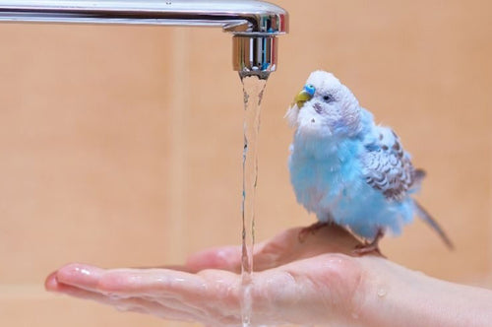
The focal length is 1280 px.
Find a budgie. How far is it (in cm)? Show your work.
Position in the image: (351, 165)
Edge pixels: (302, 91), (450, 246)
Apparent size = sqrt((450 - 302)**2 + (246 - 91)**2) = 214 px
Physical size ~ 11.8 cm
Depth = focal length * physical size / apparent size = 1280 * 11.8 / 214 = 70.6 cm
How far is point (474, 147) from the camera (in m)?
0.922
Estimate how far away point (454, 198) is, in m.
0.928
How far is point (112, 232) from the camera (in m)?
0.884
